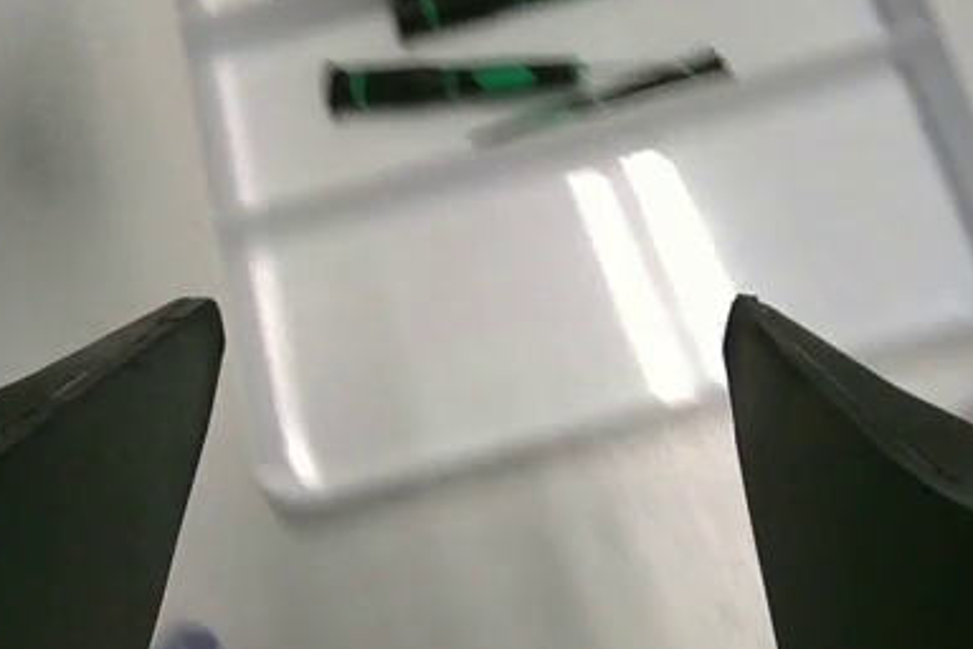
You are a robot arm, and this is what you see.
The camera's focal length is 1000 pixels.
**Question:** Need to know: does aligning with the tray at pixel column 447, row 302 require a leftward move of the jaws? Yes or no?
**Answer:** Yes.

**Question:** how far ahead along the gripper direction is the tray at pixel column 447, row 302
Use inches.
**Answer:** 4.8

